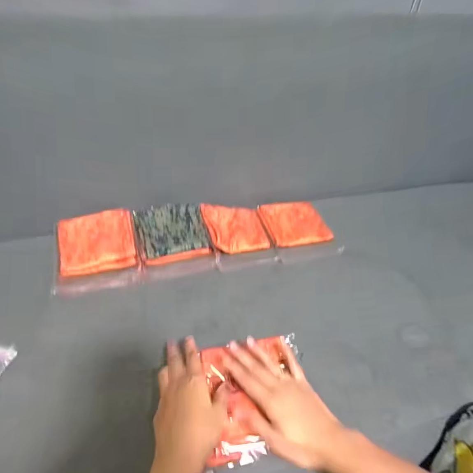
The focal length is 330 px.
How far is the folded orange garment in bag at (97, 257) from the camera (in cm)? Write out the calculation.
Endpoints: (57, 261), (141, 262)
Physical size: about 14.9 cm
Apparent size = sqrt((141 - 57)^2 + (262 - 261)^2) = 84 px
Distance from the camera = focal length * physical size / apparent size = 330 * 14.9 / 84 = 58.5 cm
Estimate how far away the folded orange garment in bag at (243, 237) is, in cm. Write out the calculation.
Endpoints: (213, 204), (233, 271)
Physical size: about 13.5 cm
Apparent size = sqrt((233 - 213)^2 + (271 - 204)^2) = 70 px
Distance from the camera = focal length * physical size / apparent size = 330 * 13.5 / 70 = 63.6 cm
